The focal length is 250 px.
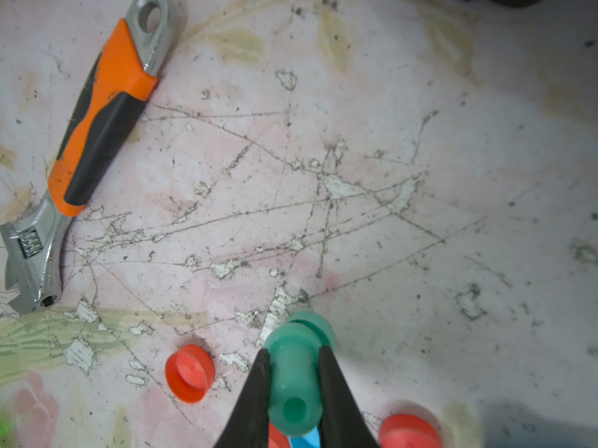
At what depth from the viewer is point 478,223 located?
0.310 ft

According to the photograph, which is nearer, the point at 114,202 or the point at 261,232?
the point at 261,232

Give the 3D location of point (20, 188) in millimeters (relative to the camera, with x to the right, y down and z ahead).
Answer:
(-190, -23, 163)

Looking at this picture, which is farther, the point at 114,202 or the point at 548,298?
the point at 114,202

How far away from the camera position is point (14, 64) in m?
0.152

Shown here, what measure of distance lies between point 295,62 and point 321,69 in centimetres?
1.2

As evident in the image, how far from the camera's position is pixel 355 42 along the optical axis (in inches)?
3.89

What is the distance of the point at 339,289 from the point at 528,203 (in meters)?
0.073

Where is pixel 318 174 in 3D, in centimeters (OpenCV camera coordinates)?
(0.8, -2.0, 10.8)

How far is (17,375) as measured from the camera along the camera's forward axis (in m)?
0.185

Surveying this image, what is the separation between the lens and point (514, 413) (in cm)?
9.8

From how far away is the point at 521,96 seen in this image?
87 mm

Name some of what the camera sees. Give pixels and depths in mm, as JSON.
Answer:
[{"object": "green stamp", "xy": [294, 387], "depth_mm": 74}]

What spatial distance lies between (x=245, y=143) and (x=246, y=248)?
46 millimetres

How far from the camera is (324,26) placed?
101mm

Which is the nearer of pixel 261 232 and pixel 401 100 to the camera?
pixel 401 100

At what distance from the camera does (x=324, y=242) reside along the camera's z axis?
111mm

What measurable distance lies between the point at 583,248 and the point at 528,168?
0.030m
